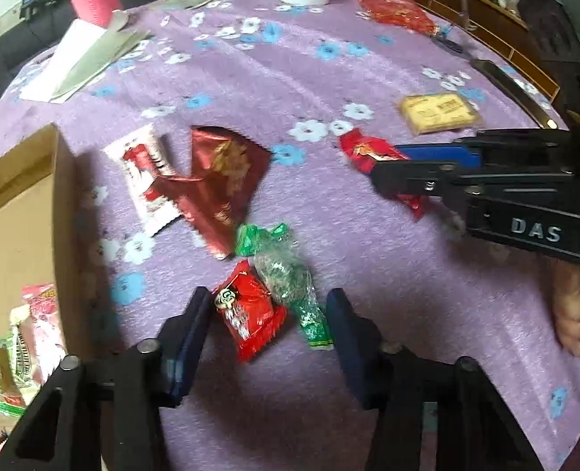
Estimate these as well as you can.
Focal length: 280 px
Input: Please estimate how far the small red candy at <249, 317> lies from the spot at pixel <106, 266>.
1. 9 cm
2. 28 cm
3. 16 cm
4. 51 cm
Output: 1
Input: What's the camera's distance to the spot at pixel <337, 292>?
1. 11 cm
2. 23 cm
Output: 1
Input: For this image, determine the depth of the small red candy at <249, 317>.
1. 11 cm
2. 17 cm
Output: 1
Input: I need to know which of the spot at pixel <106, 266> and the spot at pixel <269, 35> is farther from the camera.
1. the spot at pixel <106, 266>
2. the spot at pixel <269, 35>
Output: 2
